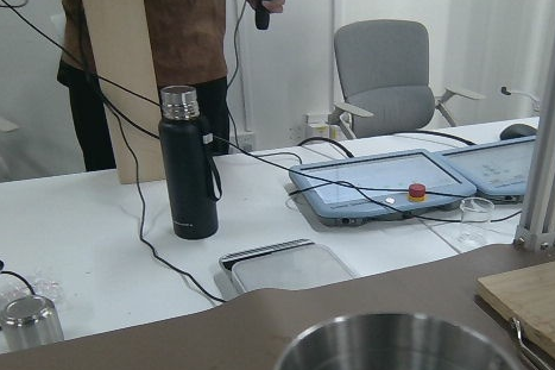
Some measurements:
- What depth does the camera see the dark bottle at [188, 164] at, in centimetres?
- Roughly 81 centimetres.
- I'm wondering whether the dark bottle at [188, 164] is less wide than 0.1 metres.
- Yes.
